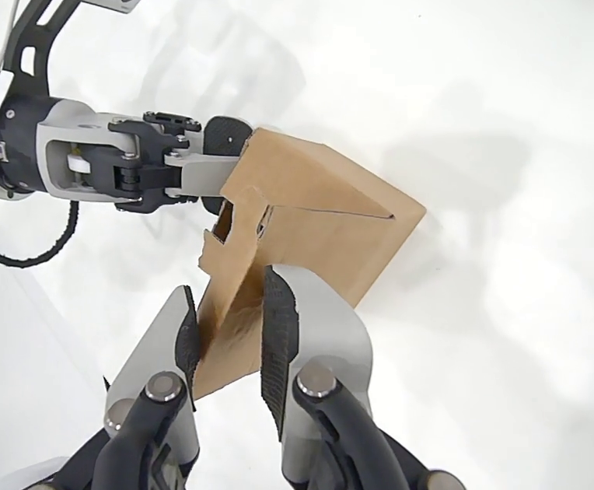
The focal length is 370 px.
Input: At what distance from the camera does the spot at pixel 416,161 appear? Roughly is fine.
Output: About 9in.
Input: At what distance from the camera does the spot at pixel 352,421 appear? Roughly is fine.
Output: About 3in.
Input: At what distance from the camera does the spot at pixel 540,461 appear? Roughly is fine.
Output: About 8in.
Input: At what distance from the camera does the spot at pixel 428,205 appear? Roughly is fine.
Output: About 9in.
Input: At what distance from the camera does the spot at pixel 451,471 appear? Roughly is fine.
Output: About 9in.
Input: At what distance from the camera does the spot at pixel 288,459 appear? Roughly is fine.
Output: About 3in.
